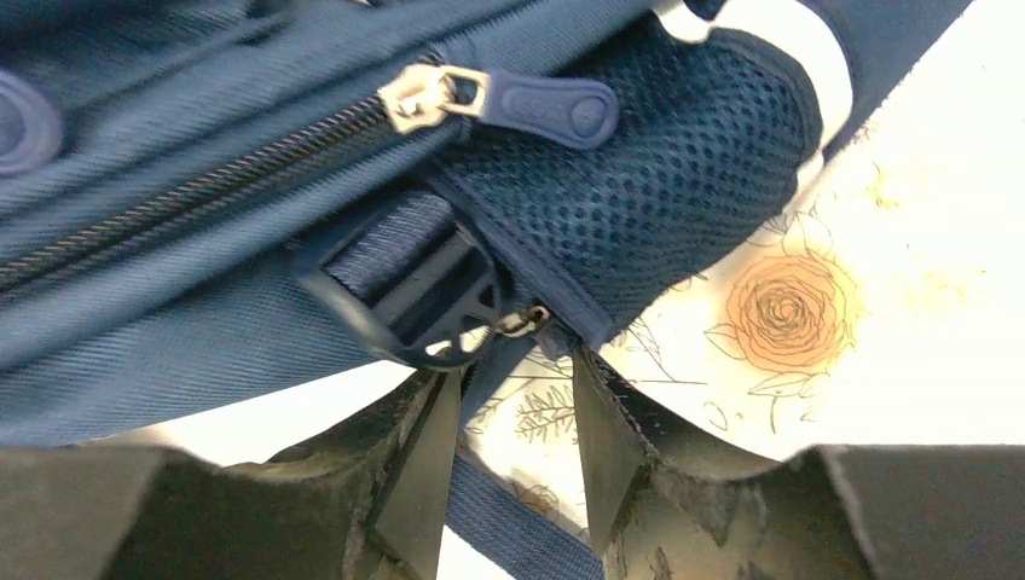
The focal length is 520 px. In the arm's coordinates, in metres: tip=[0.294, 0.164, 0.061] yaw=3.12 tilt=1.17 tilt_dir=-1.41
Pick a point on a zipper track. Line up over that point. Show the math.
Zipper track: at (347, 132)
Where the gripper would land: (514, 360)
Offset right in the picture ≈ 0.004 m
Offset up in the picture ≈ 0.027 m
Picture right, in the arm's axes = (cos(yaw), sin(yaw)) = (cos(3.12), sin(3.12)) = (-1.000, 0.022)
Picture up, in the arm's axes = (-sin(yaw), cos(yaw)) = (-0.022, -1.000)
Move = offset right · picture right + offset up · picture up = 0.004 · (-1.000, 0.022) + 0.027 · (-0.022, -1.000) = (-0.005, -0.027) m
Goal = tip + move = (0.294, 0.164) + (-0.005, -0.027) = (0.289, 0.137) m
Distance to move = √((-0.005)² + (-0.027)²) = 0.027 m
Already lined up (within 0.02 m)? 0.027 ≥ 0.02, so no
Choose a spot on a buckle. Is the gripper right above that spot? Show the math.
Buckle: at (424, 323)
Where the gripper would land: (514, 360)
Offset right in the picture ≈ 0.007 m (as if seen from straight overhead; perspective puts the point's pixel left of the landing spot)
Offset up in the picture ≈ -0.001 m
Picture right, in the arm's axes = (cos(yaw), sin(yaw)) = (cos(3.12), sin(3.12)) = (-1.000, 0.022)
Picture up, in the arm's axes = (-sin(yaw), cos(yaw)) = (-0.022, -1.000)
Move = offset right · picture right + offset up · picture up = 0.007 · (-1.000, 0.022) + (-0.001) · (-0.022, -1.000) = (-0.007, 0.001) m
Goal = tip + move = (0.294, 0.164) + (-0.007, 0.001) = (0.287, 0.165) m
Distance to move = √((-0.007)² + 0.001²) = 0.007 m
Lined up (within 0.02 m)? 0.007 < 0.02, so yes
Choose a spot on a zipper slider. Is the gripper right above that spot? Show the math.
Zipper slider: at (563, 109)
Where the gripper would land: (514, 360)
Offset right in the picture ≈ 0.034 m
Offset up in the picture ≈ 0.038 m
Picture right, in the arm's axes = (cos(yaw), sin(yaw)) = (cos(3.12), sin(3.12)) = (-1.000, 0.022)
Picture up, in the arm's axes = (-sin(yaw), cos(yaw)) = (-0.022, -1.000)
Move = offset right · picture right + offset up · picture up = 0.034 · (-1.000, 0.022) + 0.038 · (-0.022, -1.000) = (-0.035, -0.037) m
Goal = tip + move = (0.294, 0.164) + (-0.035, -0.037) = (0.259, 0.127) m
Distance to move = √((-0.035)² + (-0.037)²) = 0.051 m
Lined up (within 0.02 m)? 0.051 ≥ 0.02, so no
